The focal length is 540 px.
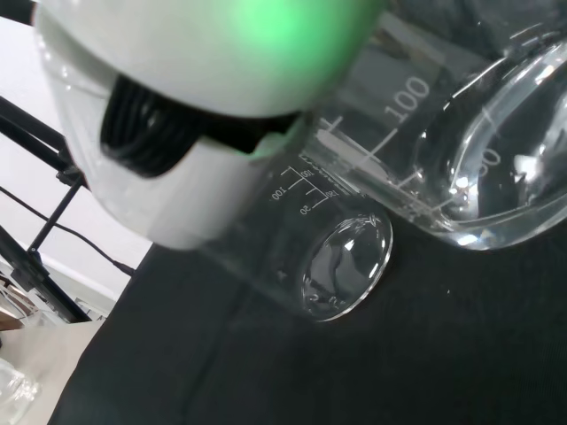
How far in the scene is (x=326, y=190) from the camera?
0.259 metres

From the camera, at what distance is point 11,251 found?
590mm

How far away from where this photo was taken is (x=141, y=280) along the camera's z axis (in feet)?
1.580

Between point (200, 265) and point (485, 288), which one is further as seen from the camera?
point (200, 265)

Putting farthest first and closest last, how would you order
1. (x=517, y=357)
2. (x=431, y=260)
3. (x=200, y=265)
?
1. (x=200, y=265)
2. (x=431, y=260)
3. (x=517, y=357)

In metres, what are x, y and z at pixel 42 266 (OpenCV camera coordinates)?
(-0.270, 0.059, 0.608)

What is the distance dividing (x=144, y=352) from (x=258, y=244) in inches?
6.90

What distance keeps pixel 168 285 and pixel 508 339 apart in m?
0.300

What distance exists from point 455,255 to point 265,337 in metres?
0.110

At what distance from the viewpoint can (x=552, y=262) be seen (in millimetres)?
169

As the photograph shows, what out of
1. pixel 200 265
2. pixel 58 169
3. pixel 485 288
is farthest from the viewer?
pixel 58 169

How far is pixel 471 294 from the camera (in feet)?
0.609

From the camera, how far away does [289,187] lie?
0.260m

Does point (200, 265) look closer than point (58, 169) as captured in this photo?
Yes

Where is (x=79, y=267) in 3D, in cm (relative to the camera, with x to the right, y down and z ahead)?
(-69.0, 18.1, 182.2)

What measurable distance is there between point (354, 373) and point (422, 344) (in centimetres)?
3.1

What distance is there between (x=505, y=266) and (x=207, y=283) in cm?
22.4

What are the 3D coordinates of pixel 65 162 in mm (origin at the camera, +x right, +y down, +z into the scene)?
(-312, -73, 771)

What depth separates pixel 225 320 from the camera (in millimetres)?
314

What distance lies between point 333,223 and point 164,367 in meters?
0.153

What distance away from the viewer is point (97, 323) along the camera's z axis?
515mm

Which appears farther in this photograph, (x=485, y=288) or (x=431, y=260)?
(x=431, y=260)

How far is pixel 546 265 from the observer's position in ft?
0.557
